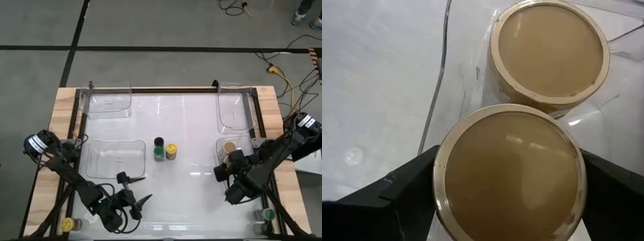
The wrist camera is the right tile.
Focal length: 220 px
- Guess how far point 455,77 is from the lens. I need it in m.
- 0.229m.
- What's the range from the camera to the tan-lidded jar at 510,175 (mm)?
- I'd say 82mm.
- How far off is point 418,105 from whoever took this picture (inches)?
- Roughly 8.6in from the viewpoint.
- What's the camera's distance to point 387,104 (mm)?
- Point 387,104 sits about 217mm away.
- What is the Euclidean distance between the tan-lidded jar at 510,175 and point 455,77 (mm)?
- I get 165mm.
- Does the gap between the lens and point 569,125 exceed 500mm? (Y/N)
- N
